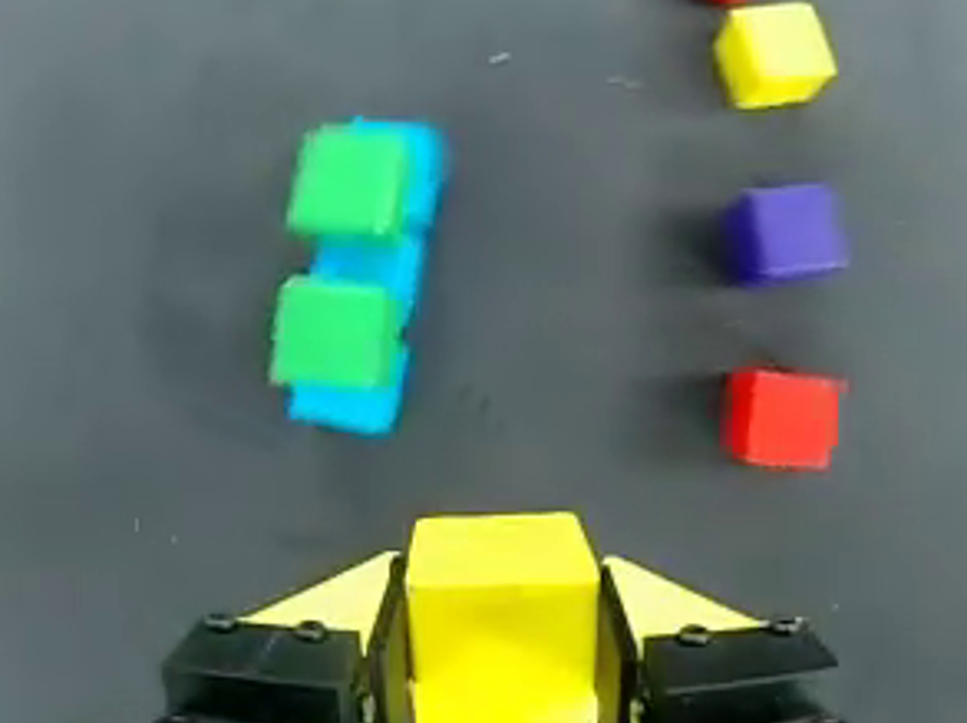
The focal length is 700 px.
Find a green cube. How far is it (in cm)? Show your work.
Position in the image: (331, 328)
Edges: (334, 383), (338, 281)
Size in pixels = sqrt((338 - 334)^2 + (383 - 281)^2) = 102 px
Real size: about 2.9 cm
Depth = focal length * real size / size in pixels = 700 * 2.9 / 102 = 19.9 cm
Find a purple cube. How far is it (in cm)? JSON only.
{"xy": [780, 229], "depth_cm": 22.0}
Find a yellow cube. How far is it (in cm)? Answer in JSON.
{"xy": [773, 54], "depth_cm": 22.7}
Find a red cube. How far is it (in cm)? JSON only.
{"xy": [780, 417], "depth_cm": 21.2}
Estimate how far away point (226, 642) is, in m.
0.077
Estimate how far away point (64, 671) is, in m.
0.241
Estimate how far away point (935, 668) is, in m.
0.224
